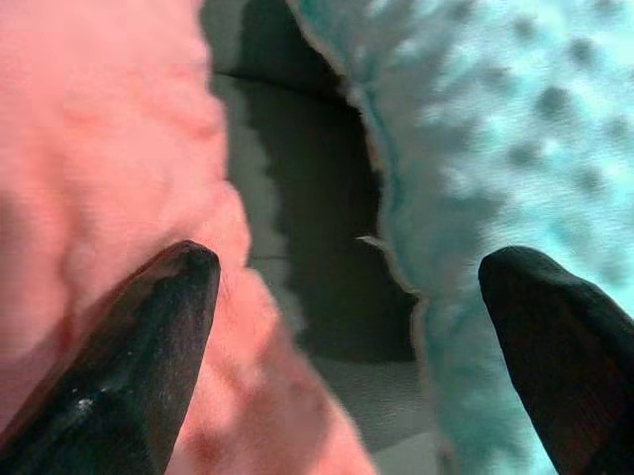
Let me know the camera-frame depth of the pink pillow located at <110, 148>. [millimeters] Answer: 105 millimeters.
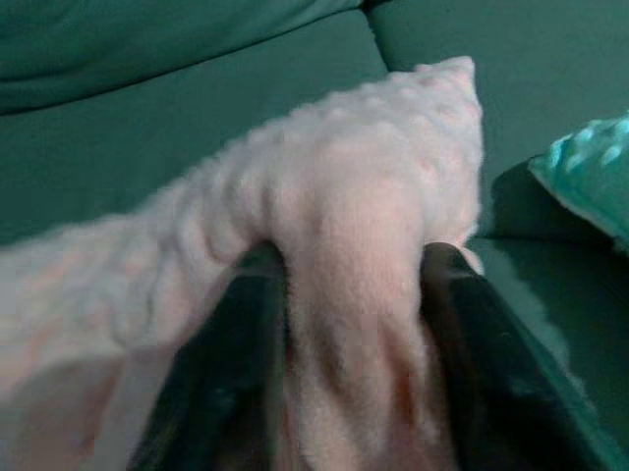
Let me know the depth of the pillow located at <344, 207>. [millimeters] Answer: 79 millimeters.
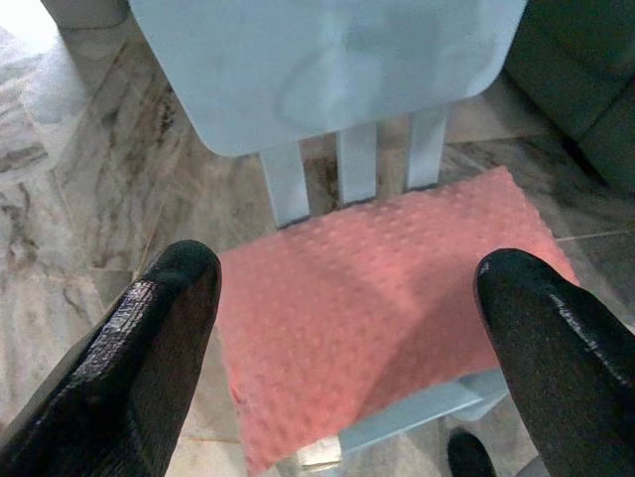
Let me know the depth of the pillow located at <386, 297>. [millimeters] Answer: 422 millimeters.
